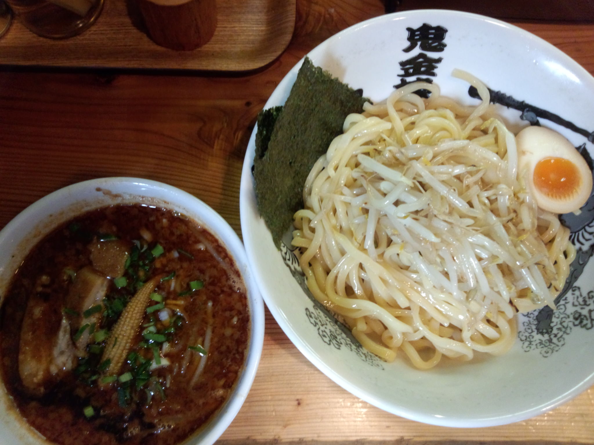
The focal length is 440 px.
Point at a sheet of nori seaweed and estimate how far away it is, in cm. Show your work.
Position in the image: (299, 143)
Opposite edges: (265, 221), (329, 75)
Apparent span = √((329 − 265)² + (221 − 75)²) = 159 px
Real span ≈ 9.9 cm
Distance = focal length × real span ÷ apparent span = 440 × 9.9 ÷ 159 = 27.4 cm
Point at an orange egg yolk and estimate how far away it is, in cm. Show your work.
Position in the image: (557, 177)
Opposite edges: (534, 169), (579, 184)
Apparent span = √((579 − 534)² + (184 − 169)²) = 47 px
Real span ≈ 3.0 cm
Distance = focal length × real span ÷ apparent span = 440 × 3.0 ÷ 47 = 28.1 cm
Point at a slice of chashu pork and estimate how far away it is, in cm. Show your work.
Position in the image: (59, 331)
Opposite edges: (24, 386), (95, 272)
Apparent span = √((95 − 24)² + (386 − 272)²) = 134 px
Real span ≈ 7.9 cm
Distance = focal length × real span ÷ apparent span = 440 × 7.9 ÷ 134 = 25.9 cm
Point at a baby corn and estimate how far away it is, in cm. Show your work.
Position in the image: (127, 327)
Opposite edges: (106, 374), (155, 276)
Apparent span = √((155 − 106)² + (374 − 276)²) = 110 px
Real span ≈ 6.5 cm
Distance = focal length × real span ÷ apparent span = 440 × 6.5 ÷ 110 = 26.0 cm
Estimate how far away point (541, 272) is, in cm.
26.9
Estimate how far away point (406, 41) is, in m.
0.282
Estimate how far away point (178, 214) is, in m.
0.277
